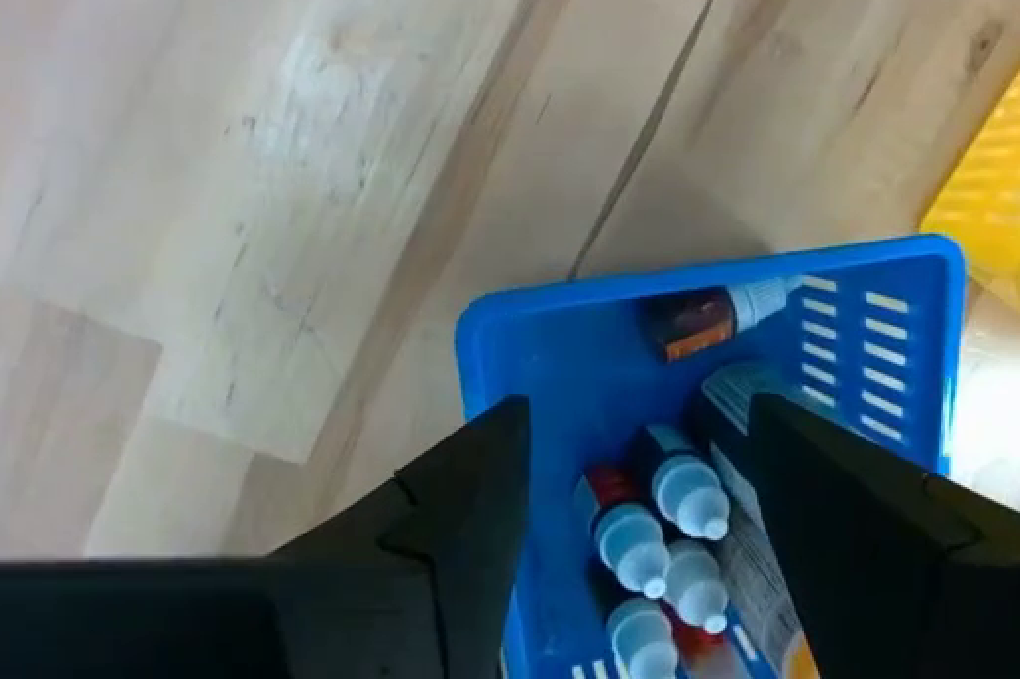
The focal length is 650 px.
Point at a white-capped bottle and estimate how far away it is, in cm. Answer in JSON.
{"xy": [696, 598], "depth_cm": 16.6}
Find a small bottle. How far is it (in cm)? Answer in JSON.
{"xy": [624, 529], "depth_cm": 16.9}
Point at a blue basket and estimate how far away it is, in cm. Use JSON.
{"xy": [862, 335], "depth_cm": 17.3}
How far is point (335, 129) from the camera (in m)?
0.160
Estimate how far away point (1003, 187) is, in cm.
17.3
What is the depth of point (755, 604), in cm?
16.2
